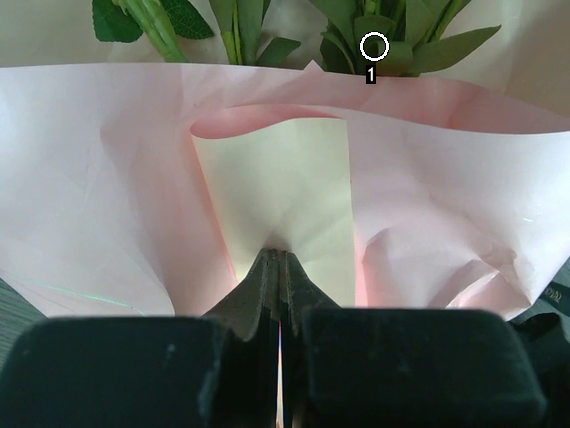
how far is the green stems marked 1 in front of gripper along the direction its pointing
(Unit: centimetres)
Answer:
That'd be 3.1 cm.
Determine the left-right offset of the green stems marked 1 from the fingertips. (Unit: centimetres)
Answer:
3.2 cm to the right, roughly.
